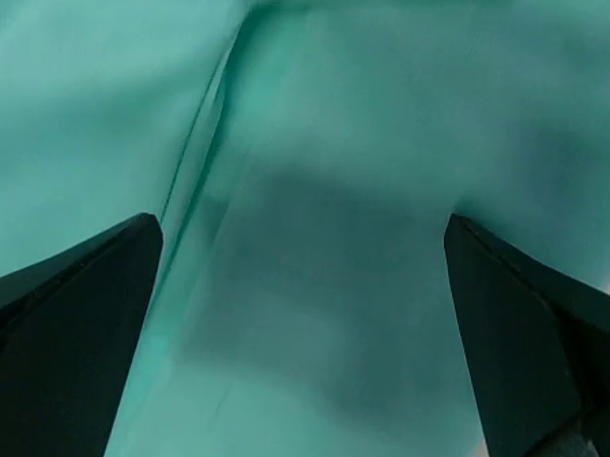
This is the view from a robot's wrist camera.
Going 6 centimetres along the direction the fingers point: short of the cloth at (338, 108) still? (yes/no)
No.
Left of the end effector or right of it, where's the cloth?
Right.
